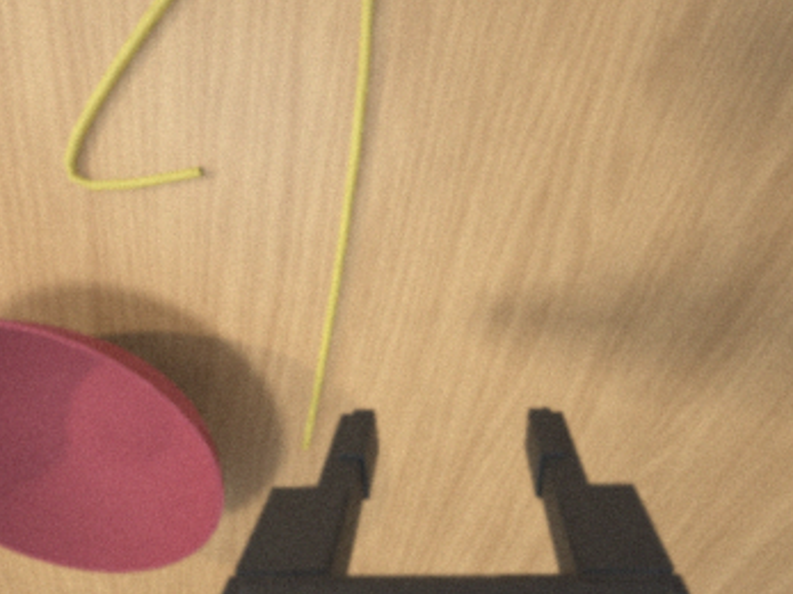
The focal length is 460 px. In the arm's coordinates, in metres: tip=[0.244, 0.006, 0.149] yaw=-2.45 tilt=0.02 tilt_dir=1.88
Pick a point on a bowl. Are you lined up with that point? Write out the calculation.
Bowl: pixel (46, 442)
Spot straight below the gripper: (451, 302)
Error right in the image ≈ -0.268 m
Error up in the image ≈ -0.091 m
Image right, in the arm's axes = (cos(yaw), sin(yaw)) = (cos(-2.45), sin(-2.45)) = (-0.770, -0.638)
Image up, in the arm's axes = (-sin(yaw), cos(yaw)) = (0.638, -0.770)
Move = error right · image right + error up · image up = -0.268 · (-0.770, -0.638) + (-0.091) · (0.638, -0.770) = (0.148, 0.241) m
Goal = tip + move = (0.244, 0.006) + (0.148, 0.241) = (0.392, 0.247) m
Length of the move = √(0.148² + 0.241²) = 0.283 m
Lined up (within 0.02 m)? 0.283 ≥ 0.02, so no
